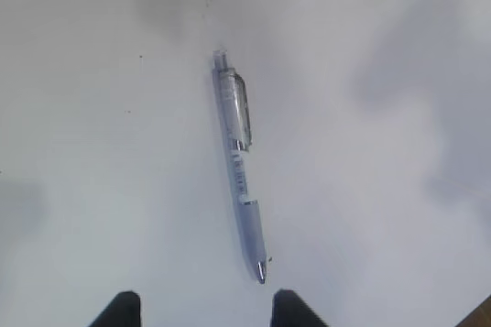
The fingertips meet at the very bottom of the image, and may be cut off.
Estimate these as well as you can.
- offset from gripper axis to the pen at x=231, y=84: Right by 1.7cm; up by 4.2cm
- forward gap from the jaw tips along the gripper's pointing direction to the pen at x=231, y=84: 18.5cm
